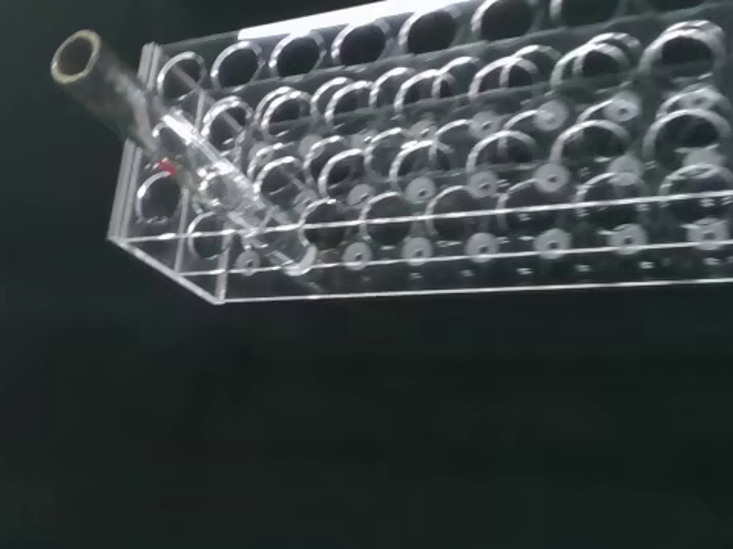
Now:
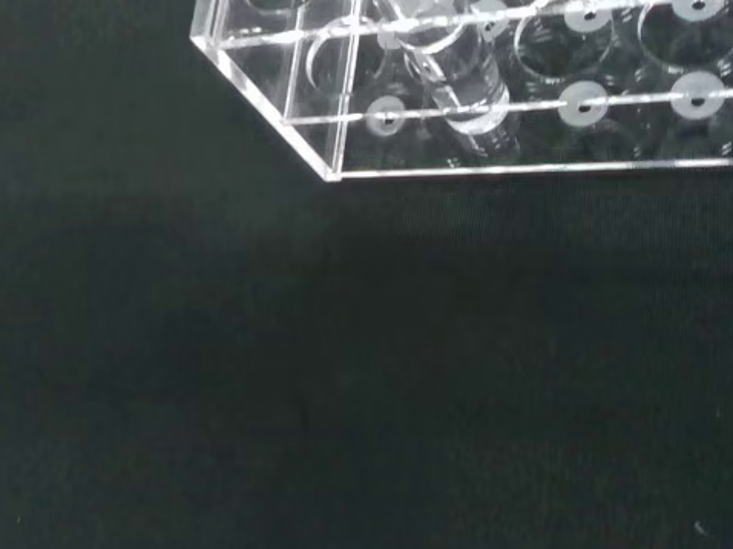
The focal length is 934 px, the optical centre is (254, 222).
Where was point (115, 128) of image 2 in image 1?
[83, 271]
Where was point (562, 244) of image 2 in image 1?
[347, 346]
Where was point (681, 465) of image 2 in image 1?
[404, 478]
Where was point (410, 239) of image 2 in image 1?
[262, 345]
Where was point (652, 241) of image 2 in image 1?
[395, 343]
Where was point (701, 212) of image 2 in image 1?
[421, 324]
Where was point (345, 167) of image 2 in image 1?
[226, 296]
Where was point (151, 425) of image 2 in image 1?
[104, 472]
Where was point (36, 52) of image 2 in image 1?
[31, 218]
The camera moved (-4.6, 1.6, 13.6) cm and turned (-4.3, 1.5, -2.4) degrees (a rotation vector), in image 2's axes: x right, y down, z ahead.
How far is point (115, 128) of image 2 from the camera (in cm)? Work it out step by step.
Same point in image 1: (83, 271)
Lens distortion: small
Without the rotation = (83, 271) rotated by (4.3, -1.5, 2.4) degrees = (57, 193)
Shift in y = 193 − 128 = 65 px
Pixels from centre = 193 − 222 = -29 px
Depth = (focal length × move down − pixels from centre × move ahead) / shift = (934 × 1.6 − (-29) × 13.6) / 65 = (1494.4 − (-394.4)) / 65 = 1888.8 / 65 = 29.1 cm
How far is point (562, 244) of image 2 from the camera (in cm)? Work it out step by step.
Same point in image 1: (347, 346)
Lens distortion: small
Without the rotation = (347, 346) rotated by (4.3, -1.5, 2.4) degrees = (318, 278)
Shift in x = 318 − 562 = -244 px
Pixels from centre = 318 − 254 = 64 px
Depth = (focal length × move right − pixels from centre × move ahead) / shift = (934 × (-4.6) − 64 × 13.6) / (-244) = (-4296.4 − 870.4) / (-244) = -5166.8 / (-244) = 21.2 cm
